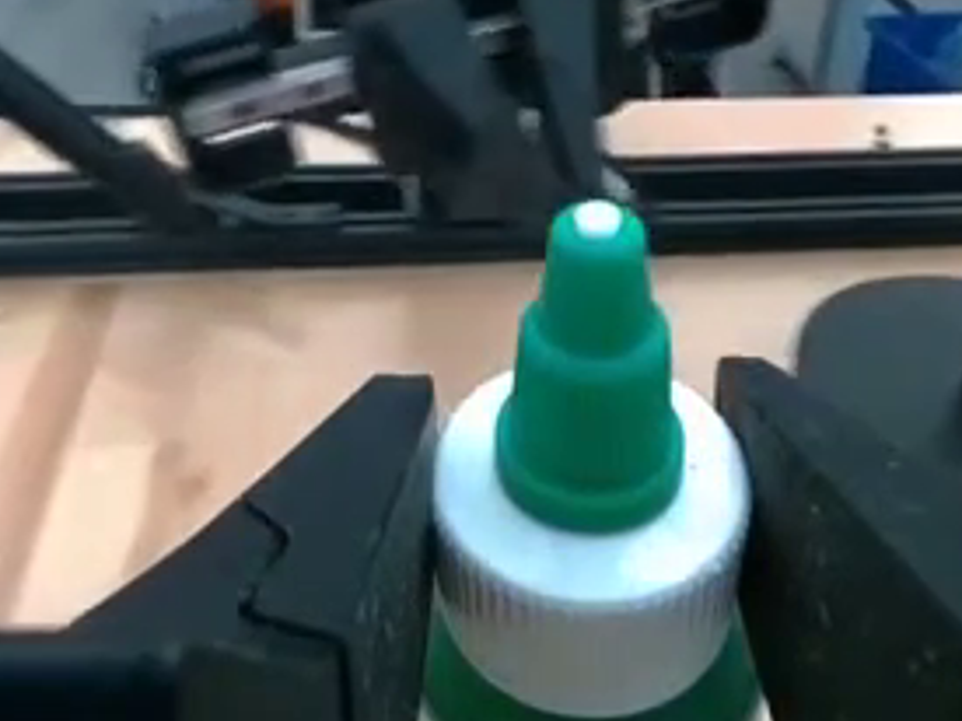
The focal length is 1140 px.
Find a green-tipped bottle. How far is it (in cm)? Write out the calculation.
Pixel: (589, 680)
Edge pixels: (435, 516), (746, 516)
Size in the image = 746 − 435 = 311 px
Real size ≈ 2.4 cm
Depth = focal length × real size ÷ size in the image = 1140 × 2.4 ÷ 311 = 8.8 cm
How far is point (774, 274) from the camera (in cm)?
56.4
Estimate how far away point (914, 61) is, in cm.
258.2
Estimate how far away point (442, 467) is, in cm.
8.8
